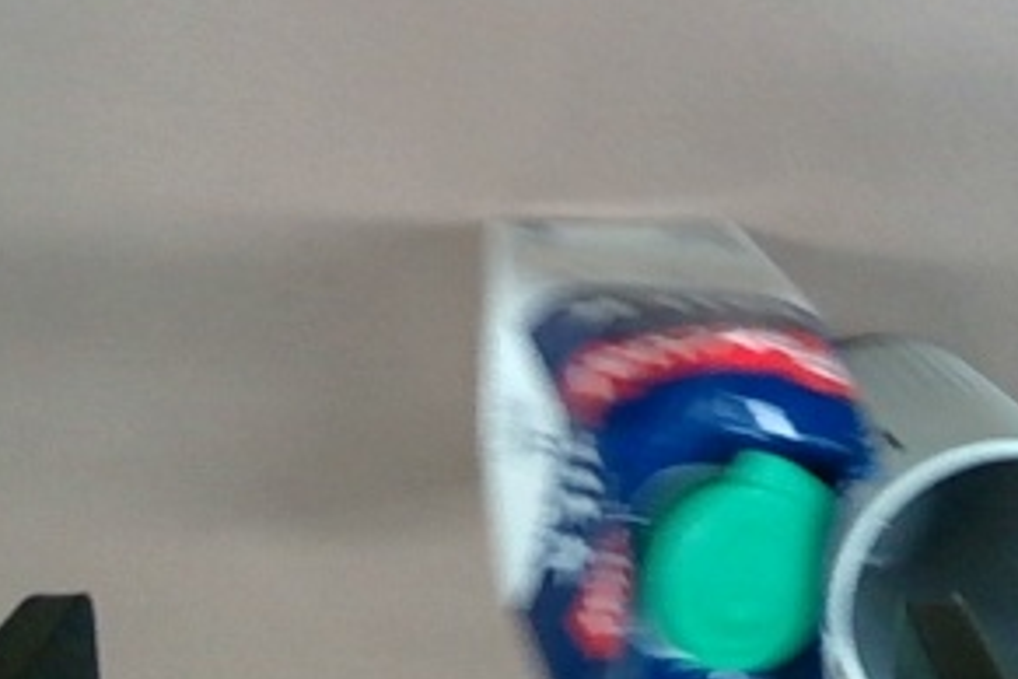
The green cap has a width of 3.0cm.
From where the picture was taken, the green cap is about 22.0cm away.
